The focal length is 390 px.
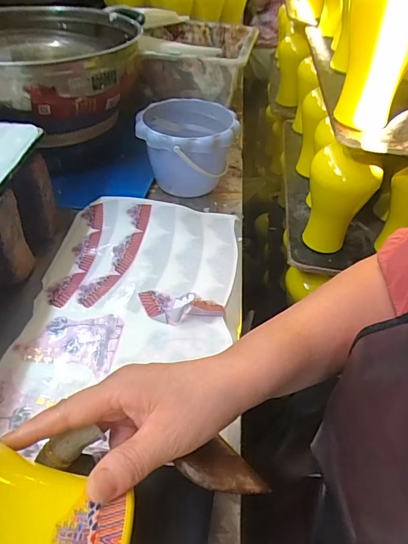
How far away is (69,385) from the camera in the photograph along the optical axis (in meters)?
0.393

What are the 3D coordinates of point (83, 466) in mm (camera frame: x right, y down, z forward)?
(-82, 133, 271)

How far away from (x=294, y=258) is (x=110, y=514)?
51.8 cm

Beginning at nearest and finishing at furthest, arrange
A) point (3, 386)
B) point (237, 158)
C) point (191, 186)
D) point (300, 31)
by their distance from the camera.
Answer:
point (3, 386)
point (191, 186)
point (237, 158)
point (300, 31)

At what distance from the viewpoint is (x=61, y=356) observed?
1.373ft

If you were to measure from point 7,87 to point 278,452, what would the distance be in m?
0.537

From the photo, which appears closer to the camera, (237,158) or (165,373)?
(165,373)

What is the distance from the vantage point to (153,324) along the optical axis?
0.453 m

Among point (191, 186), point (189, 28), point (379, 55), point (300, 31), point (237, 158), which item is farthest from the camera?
point (300, 31)

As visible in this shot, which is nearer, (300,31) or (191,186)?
(191,186)

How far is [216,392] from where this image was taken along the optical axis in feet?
0.840

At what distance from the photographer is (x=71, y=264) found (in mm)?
522

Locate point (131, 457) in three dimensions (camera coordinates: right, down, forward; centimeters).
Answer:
(-4.3, 11.1, 23.5)

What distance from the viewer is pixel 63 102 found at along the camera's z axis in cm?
54.2

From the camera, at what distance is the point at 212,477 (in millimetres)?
251

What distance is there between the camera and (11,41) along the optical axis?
2.616ft

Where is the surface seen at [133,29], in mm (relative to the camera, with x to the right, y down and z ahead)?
(-119, -409, 665)

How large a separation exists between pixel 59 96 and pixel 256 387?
0.470 meters

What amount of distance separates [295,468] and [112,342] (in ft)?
0.730

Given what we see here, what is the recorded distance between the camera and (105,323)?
452 millimetres

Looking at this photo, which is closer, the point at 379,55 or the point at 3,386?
the point at 3,386

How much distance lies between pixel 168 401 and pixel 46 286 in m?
0.306

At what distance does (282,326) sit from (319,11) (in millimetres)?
1196
